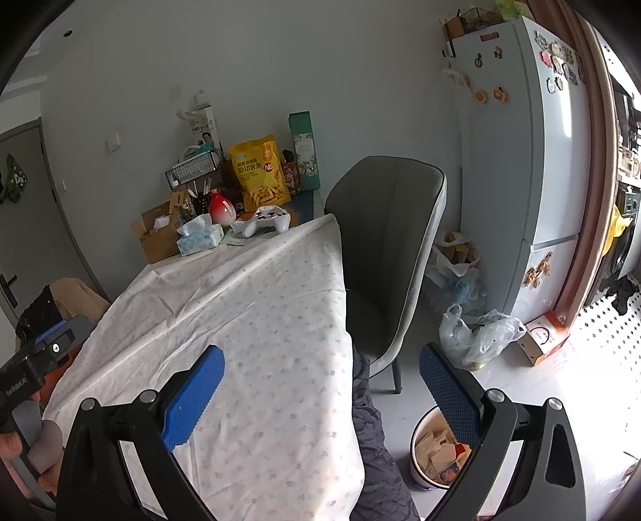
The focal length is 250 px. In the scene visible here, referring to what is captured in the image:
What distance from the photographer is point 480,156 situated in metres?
0.818

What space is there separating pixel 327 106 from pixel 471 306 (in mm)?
1108

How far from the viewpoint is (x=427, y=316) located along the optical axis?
123.8cm

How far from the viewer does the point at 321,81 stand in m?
0.824

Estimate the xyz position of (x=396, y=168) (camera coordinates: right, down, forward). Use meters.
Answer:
(0.217, -0.307, 0.639)

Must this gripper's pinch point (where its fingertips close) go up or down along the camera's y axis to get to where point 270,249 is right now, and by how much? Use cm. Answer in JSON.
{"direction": "up", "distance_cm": 9.9}

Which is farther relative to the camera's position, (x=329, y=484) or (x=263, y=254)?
(x=263, y=254)

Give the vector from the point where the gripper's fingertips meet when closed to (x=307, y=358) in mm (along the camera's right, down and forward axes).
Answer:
(-19, 81, 204)

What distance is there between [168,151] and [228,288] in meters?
0.969

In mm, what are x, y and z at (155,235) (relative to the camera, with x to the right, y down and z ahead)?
(-564, -134, 696)

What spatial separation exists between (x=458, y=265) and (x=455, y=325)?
0.895 ft

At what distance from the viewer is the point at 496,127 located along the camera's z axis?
63.1 cm

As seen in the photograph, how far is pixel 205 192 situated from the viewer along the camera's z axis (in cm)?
92.5

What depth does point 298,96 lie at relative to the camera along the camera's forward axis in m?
0.862

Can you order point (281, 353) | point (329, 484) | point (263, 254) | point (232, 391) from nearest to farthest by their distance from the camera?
point (329, 484), point (232, 391), point (281, 353), point (263, 254)

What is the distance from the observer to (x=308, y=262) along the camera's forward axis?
54.2 centimetres

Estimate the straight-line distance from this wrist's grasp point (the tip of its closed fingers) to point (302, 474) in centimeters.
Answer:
19.0

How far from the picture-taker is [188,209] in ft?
2.932

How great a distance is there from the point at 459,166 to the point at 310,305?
3.586ft

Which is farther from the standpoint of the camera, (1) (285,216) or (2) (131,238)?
(2) (131,238)

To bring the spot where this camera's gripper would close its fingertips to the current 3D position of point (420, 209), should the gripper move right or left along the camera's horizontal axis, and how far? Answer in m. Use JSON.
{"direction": "right", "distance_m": 0.221}

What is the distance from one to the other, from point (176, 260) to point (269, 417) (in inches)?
24.98

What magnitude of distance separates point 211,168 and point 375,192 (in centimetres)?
69.4

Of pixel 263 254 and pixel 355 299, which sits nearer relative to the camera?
pixel 263 254

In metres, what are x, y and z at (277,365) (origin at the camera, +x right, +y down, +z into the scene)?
(-0.061, 0.128, 0.332)

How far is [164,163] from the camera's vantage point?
98.7 centimetres

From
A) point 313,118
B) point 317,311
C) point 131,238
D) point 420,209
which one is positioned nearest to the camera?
point 317,311
